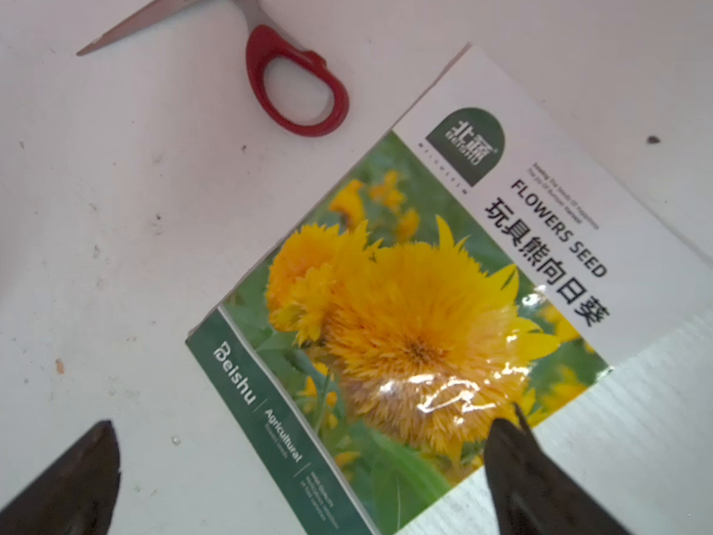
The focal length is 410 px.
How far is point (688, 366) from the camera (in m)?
0.139
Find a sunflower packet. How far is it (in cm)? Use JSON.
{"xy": [477, 275], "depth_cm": 15.8}
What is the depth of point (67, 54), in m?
0.221
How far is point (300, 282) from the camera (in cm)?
18.0
